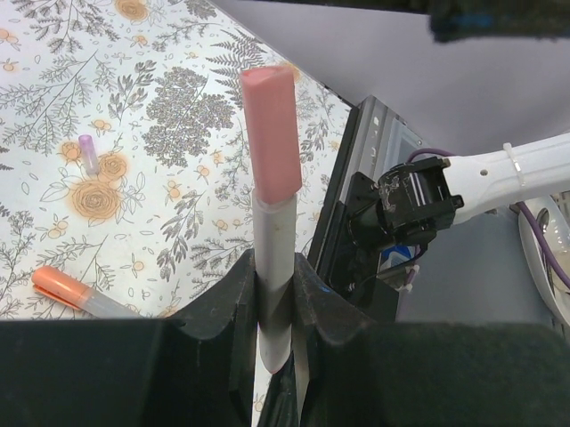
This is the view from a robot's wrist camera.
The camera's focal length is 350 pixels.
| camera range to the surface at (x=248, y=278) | 108 millimeters |
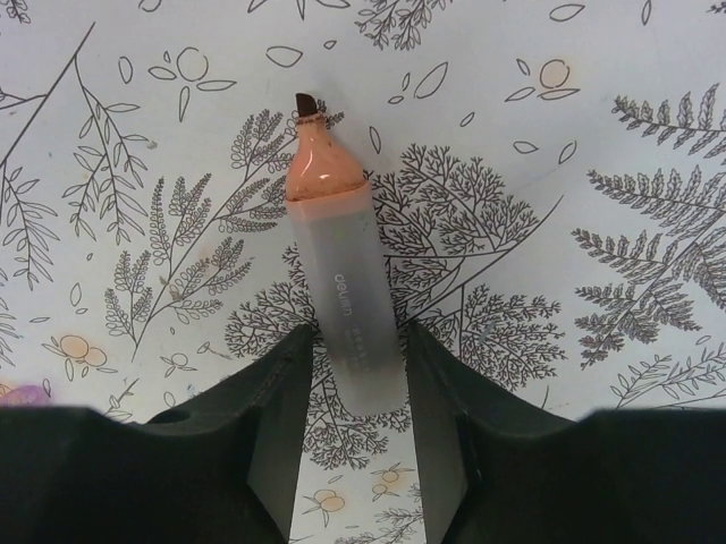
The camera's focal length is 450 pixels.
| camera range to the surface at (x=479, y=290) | 145 millimeters |
